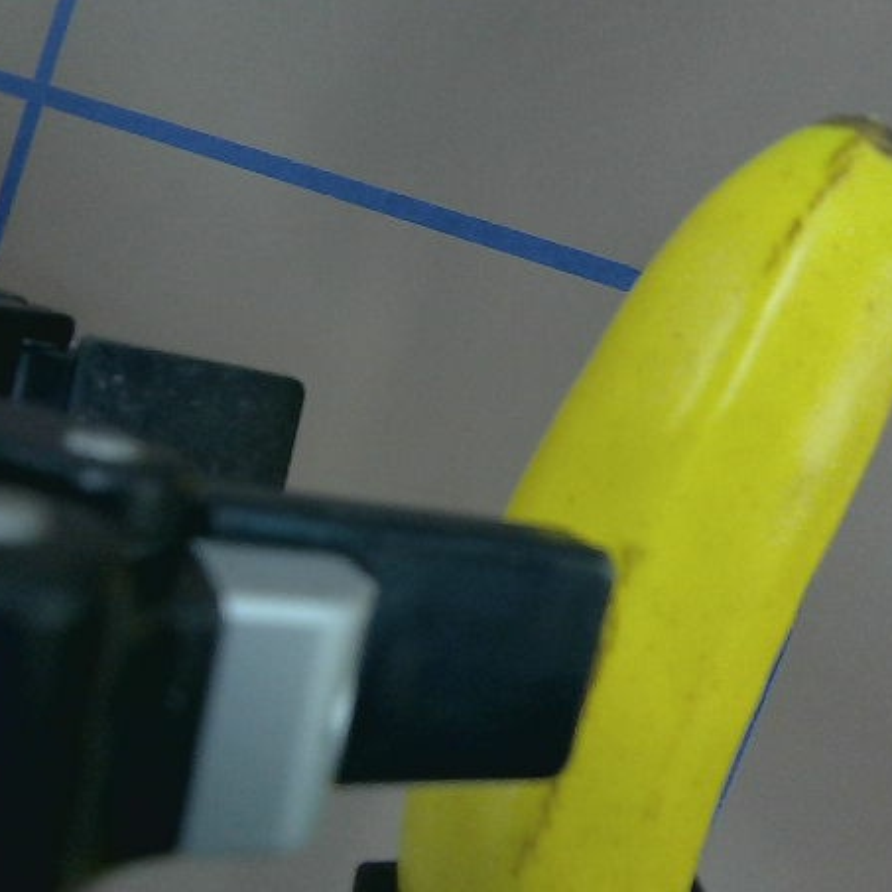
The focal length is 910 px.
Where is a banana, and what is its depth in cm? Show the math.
Pixel: (709, 444)
Endpoints: (532, 461), (810, 578)
Span in pixels = sqrt((810 - 532)^2 + (578 - 461)^2) = 302 px
True span ≈ 4.1 cm
Distance from the camera = focal length * true span / span in pixels = 910 * 4.1 / 302 = 12.4 cm
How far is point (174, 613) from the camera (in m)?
0.064
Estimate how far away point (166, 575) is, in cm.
6.8
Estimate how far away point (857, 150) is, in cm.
12.6
